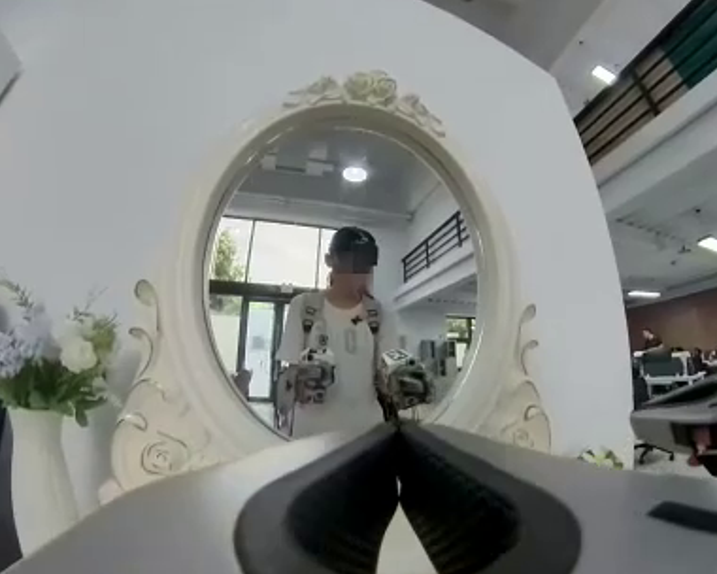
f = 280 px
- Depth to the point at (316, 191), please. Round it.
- Its depth is about 47 cm.
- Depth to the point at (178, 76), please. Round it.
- Its depth is about 44 cm.
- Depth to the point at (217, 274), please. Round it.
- Its depth is about 40 cm.
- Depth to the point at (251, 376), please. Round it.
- Its depth is about 38 cm.
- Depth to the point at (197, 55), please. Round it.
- Its depth is about 46 cm.
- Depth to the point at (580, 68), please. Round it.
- Its depth is about 256 cm.
